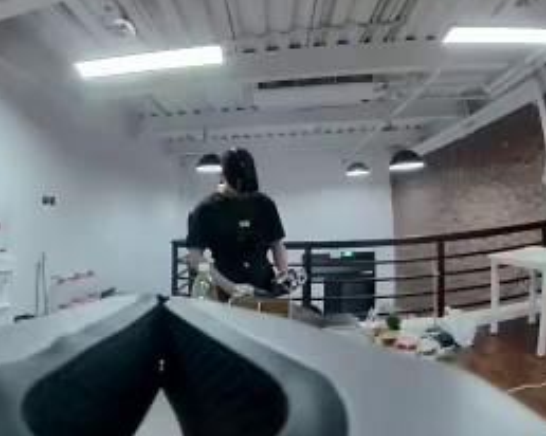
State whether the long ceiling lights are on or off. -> The long ceiling lights are on.
In this picture, how far from the camera is the person near [238, 227]? Measure in m. -> 1.65 m.
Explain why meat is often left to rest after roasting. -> Resting lets the juices settle back through the meat so that it stays moist when cut.
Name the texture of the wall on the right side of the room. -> Exposed brick
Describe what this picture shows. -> A person in a black T-shirt and dark cap works at a cluttered table in a white-walled room with a railing and a brick wall, seen past the dark-padded jaws of a gripper.
